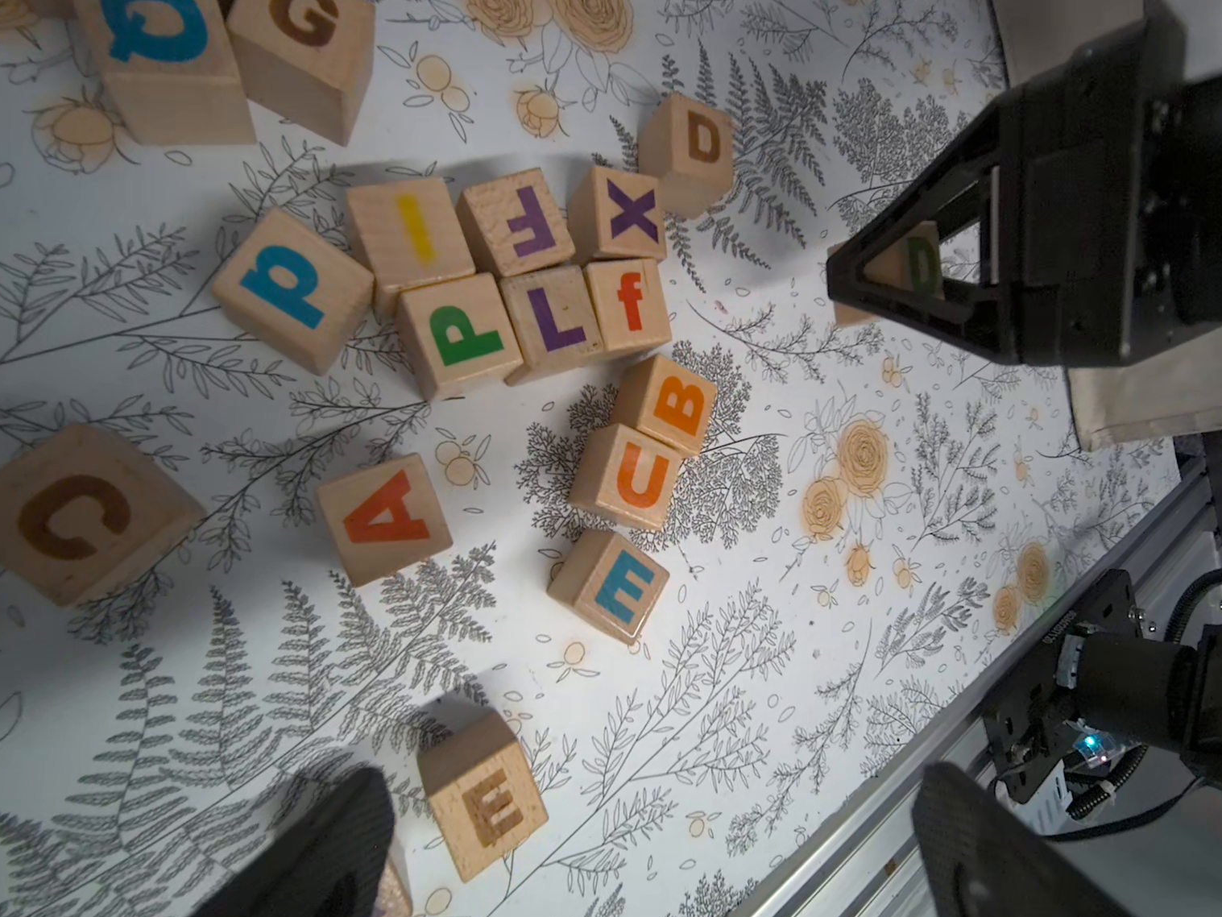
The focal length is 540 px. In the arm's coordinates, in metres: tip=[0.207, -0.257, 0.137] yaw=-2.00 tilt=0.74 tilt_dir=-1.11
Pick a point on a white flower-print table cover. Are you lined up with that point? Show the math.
White flower-print table cover: pixel (94, 750)
Where the gripper would land if it went straight down: (483, 653)
Offset right in the image ≈ -0.103 m
Offset up in the image ≈ -0.014 m
Image right, in the arm's axes = (cos(yaw), sin(yaw)) = (cos(-2.00), sin(-2.00)) = (-0.416, -0.909)
Image up, in the arm's axes = (-sin(yaw), cos(yaw)) = (0.909, -0.416)
Move = offset right * image right + offset up * image up = -0.103 * (-0.416, -0.909) + (-0.014) * (0.909, -0.416) = (0.030, 0.099) m
Target = tip + move = (0.207, -0.257) + (0.030, 0.099) = (0.237, -0.158) m
Length of the move = sqrt(0.030^2 + 0.099^2) = 0.103 m
Lined up (within 0.02 m)? 0.103 >= 0.02, so no
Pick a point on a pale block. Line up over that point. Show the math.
Pale block: pixel (475, 770)
Where the gripper would land if it went straight down: (483, 653)
Offset right in the image ≈ -0.008 m
Offset up in the image ≈ -0.028 m
Image right, in the arm's axes = (cos(yaw), sin(yaw)) = (cos(-2.00), sin(-2.00)) = (-0.416, -0.909)
Image up, in the arm's axes = (-sin(yaw), cos(yaw)) = (0.909, -0.416)
Move = offset right * image right + offset up * image up = -0.008 * (-0.416, -0.909) + (-0.028) * (0.909, -0.416) = (-0.022, 0.019) m
Target = tip + move = (0.207, -0.257) + (-0.022, 0.019) = (0.185, -0.238) m
Length of the move = sqrt((-0.022)^2 + 0.019^2) = 0.029 m
Lined up before the move (within 0.02 m)? 0.029 >= 0.02, so no
